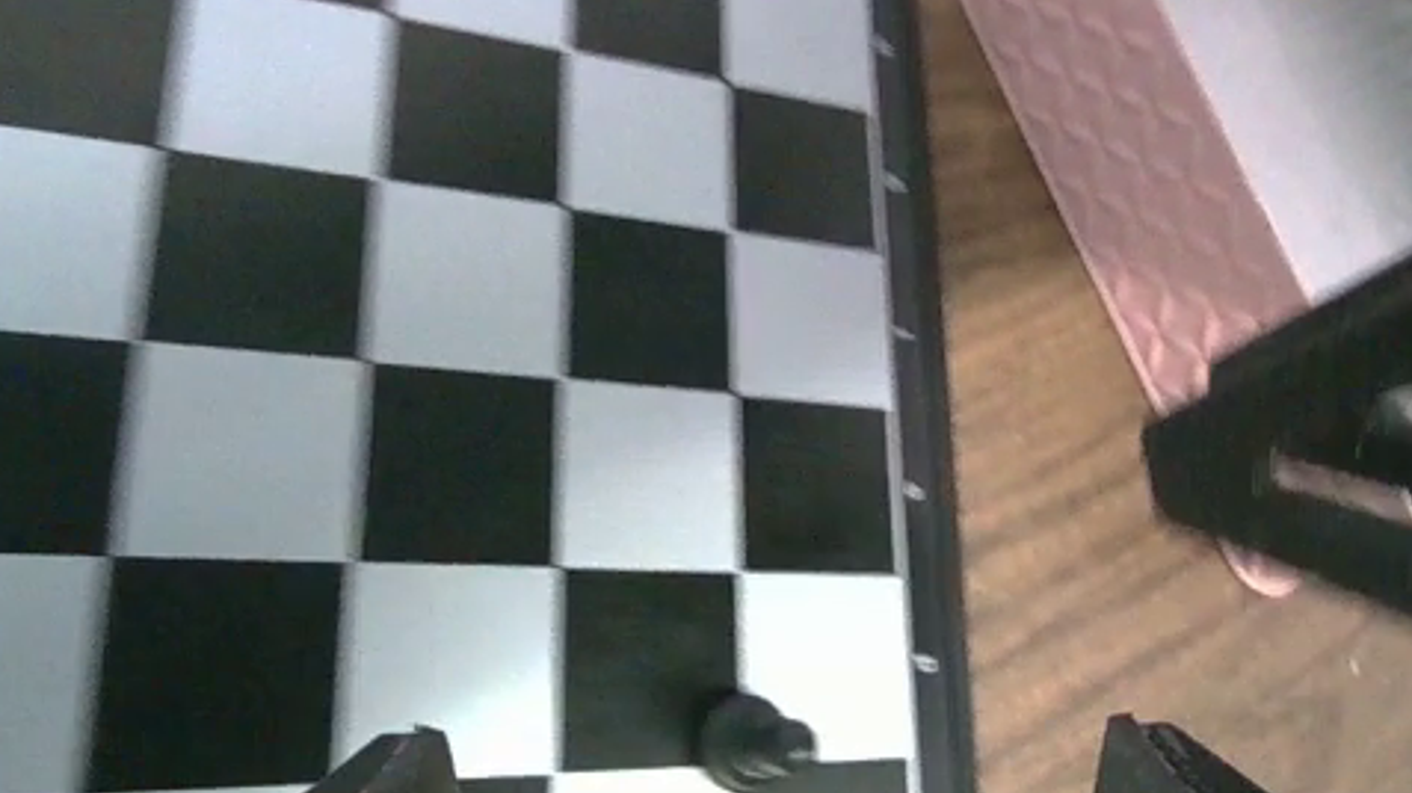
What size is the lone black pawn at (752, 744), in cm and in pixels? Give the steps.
Physical size ≈ 1.6 cm
Opposite edges: (715, 707), (784, 776)
Size in pixels = √((784 − 715)² + (776 − 707)²) = 98 px
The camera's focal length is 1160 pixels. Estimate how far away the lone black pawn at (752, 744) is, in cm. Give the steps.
Depth = focal length × physical size ÷ size in pixels = 1160 × 1.6 ÷ 98 = 18.9 cm
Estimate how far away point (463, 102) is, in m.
0.202
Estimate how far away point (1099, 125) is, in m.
0.257
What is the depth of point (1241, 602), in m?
0.267
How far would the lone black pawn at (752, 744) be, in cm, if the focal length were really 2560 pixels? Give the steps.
Depth = focal length × physical size ÷ size in pixels = 2560 × 1.6 ÷ 98 = 41.8 cm
